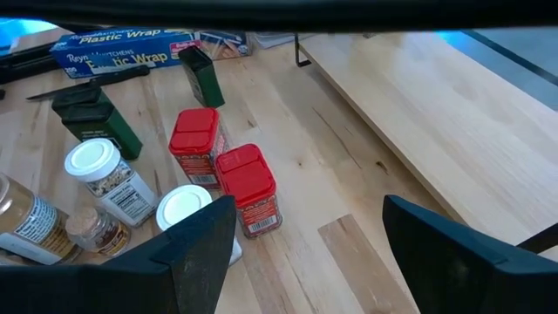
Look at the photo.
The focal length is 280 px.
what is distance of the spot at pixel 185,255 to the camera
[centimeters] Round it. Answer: 6cm
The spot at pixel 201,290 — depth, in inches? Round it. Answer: 3in
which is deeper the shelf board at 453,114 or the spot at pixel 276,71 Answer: the spot at pixel 276,71
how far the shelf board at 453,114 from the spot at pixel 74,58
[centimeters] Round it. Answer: 61cm
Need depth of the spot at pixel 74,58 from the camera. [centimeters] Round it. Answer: 50cm
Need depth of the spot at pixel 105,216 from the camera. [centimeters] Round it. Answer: 29cm
